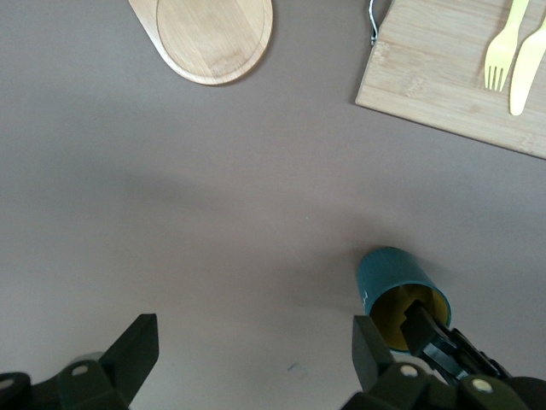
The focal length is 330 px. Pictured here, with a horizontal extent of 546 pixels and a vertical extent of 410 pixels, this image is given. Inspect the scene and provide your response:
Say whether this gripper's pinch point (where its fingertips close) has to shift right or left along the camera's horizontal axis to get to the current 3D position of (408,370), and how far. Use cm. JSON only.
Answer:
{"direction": "right", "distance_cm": 5.2}

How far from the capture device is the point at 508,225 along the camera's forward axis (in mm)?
388

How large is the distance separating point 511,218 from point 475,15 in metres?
0.226

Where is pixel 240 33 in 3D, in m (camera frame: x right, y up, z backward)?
(-0.039, 0.189, -0.356)

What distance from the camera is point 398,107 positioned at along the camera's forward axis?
353 millimetres

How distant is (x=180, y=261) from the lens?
0.442 meters

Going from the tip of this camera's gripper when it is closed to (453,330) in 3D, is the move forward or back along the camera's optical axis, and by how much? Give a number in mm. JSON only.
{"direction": "forward", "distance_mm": 127}

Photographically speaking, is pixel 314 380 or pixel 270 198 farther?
pixel 314 380

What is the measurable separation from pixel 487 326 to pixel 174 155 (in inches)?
17.84

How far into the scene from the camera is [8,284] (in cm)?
47.9

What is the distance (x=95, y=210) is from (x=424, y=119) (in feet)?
1.372

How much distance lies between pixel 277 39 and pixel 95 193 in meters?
0.298

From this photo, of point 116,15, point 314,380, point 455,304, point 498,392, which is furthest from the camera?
point 314,380

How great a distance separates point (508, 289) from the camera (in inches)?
16.04

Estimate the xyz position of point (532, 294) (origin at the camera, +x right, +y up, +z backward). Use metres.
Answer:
(0.318, -0.106, -0.406)

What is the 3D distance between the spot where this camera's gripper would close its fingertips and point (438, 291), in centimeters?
22.6

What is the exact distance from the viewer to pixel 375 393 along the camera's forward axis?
0.090 m

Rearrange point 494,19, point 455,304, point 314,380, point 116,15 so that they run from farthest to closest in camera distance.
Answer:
1. point 314,380
2. point 455,304
3. point 116,15
4. point 494,19

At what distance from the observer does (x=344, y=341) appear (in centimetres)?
44.7

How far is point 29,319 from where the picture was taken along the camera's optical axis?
49.1 centimetres

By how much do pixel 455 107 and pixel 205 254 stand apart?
1.115 ft

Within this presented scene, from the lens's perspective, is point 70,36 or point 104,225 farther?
point 104,225

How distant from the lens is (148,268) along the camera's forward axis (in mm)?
449

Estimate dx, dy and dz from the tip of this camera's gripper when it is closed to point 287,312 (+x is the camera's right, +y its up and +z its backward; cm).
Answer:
(2.7, -7.7, -28.0)

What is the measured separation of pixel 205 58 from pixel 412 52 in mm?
221

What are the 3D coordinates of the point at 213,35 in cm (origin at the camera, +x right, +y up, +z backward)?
(-6.8, 18.9, -35.9)
